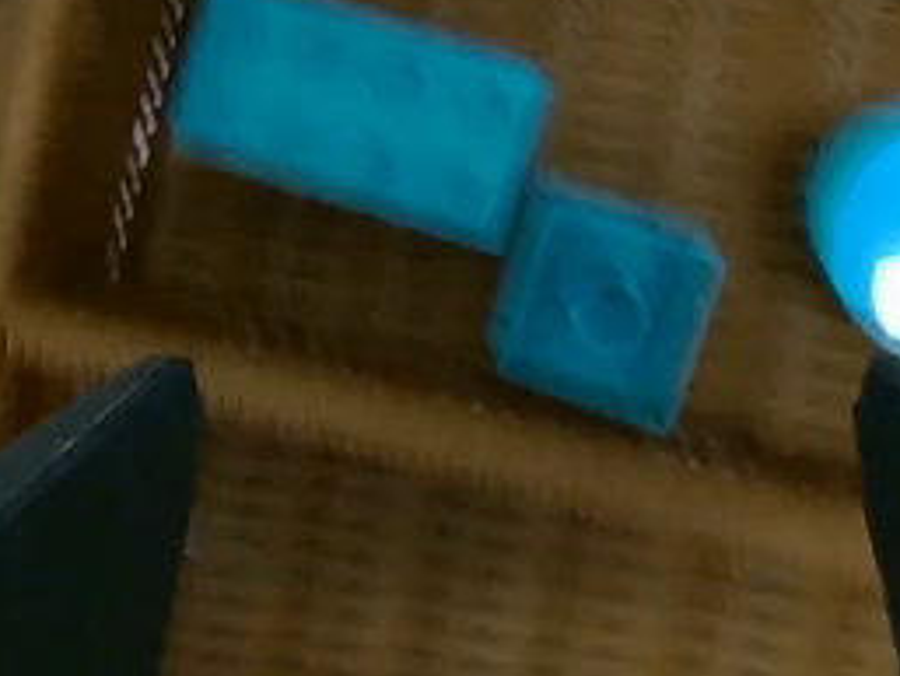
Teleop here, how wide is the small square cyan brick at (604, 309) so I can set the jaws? 3.7 centimeters
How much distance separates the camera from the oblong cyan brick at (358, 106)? 24.4 centimeters
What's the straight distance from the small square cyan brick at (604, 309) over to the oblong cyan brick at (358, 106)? 5.6 centimeters
